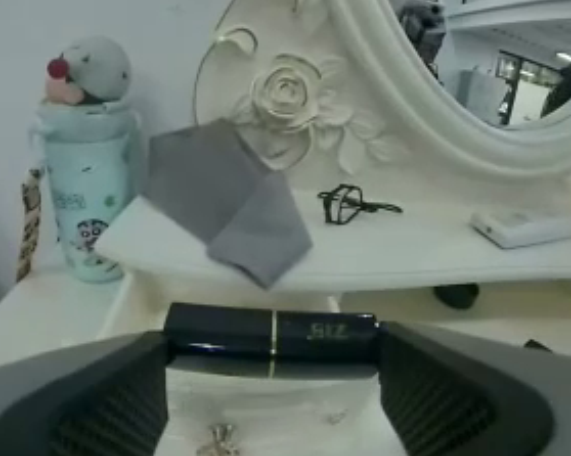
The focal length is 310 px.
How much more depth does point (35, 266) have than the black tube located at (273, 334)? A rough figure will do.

18 centimeters behind.

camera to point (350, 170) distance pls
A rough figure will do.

I'd estimate 30 centimeters.

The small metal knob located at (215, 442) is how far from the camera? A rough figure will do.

Roughly 15 centimeters.

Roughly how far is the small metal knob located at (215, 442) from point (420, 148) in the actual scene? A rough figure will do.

roughly 29 centimeters

